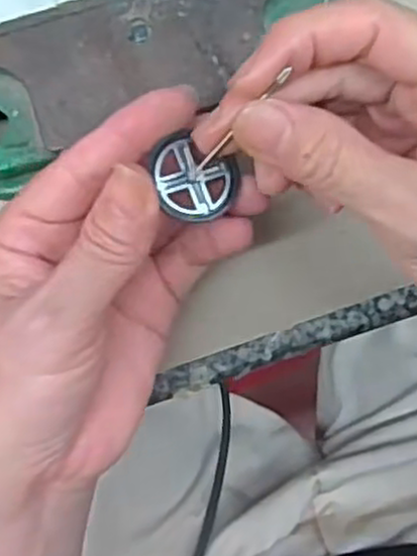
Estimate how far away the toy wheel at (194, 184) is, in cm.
22.7
